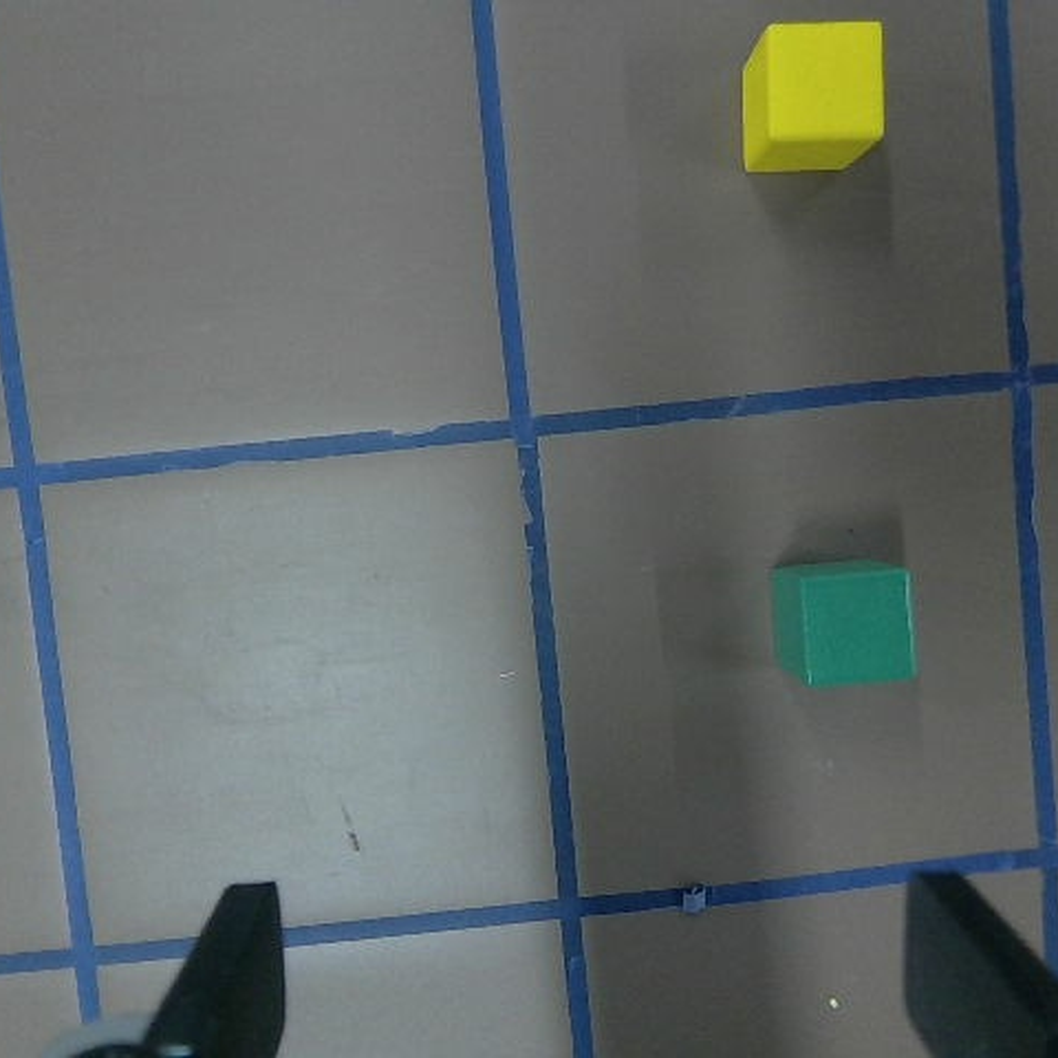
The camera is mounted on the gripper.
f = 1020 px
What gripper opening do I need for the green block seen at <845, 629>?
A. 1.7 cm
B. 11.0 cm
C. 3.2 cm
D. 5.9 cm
D

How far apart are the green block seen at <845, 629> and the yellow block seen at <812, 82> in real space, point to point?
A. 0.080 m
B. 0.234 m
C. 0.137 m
B

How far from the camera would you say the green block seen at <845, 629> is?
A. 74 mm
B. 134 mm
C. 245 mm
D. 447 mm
D

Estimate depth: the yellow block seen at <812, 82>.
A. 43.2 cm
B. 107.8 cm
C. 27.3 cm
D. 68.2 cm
A

